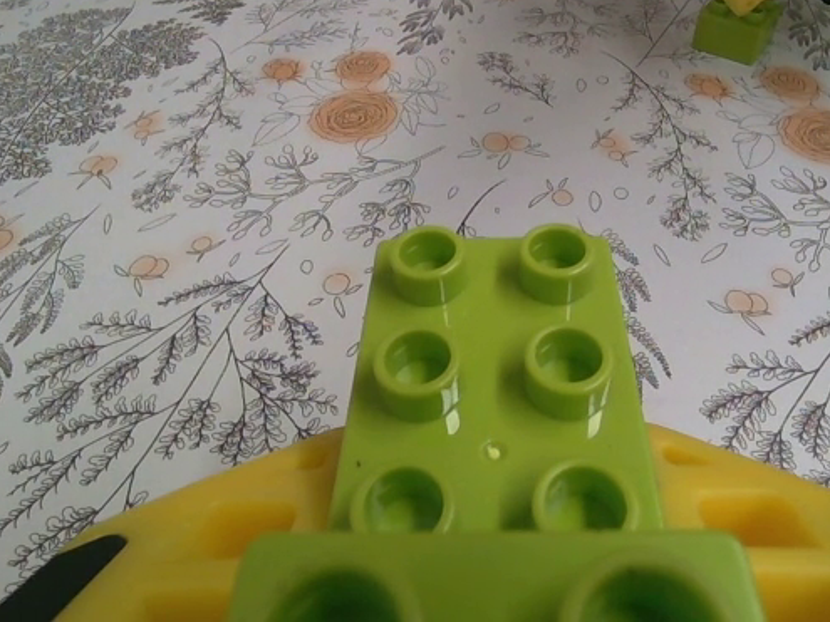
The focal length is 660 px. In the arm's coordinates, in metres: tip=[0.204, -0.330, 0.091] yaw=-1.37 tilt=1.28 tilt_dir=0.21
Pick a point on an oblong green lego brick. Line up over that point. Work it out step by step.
Oblong green lego brick: at (500, 388)
Going straight down, the gripper lands at: (492, 459)
Offset right in the image ≈ 0.002 m
Offset up in the image ≈ -0.005 m (as if seen from straight overhead; perspective puts the point's pixel above the landing spot)
Image right, in the arm's axes = (cos(yaw), sin(yaw)) = (cos(-1.37), sin(-1.37)) = (0.199, -0.980)
Image up, in the arm's axes = (-sin(yaw), cos(yaw)) = (0.980, 0.199)
Move = offset right × image right + offset up × image up = 0.002 × (0.199, -0.980) + (-0.005) × (0.980, 0.199) = (-0.005, -0.003) m
New position = tip + move = (0.204, -0.330) + (-0.005, -0.003) = (0.199, -0.333) m
Length of the move = √((-0.005)² + (-0.003)²) = 0.006 m
Already lined up (within 0.02 m)? 0.006 < 0.02, so yes
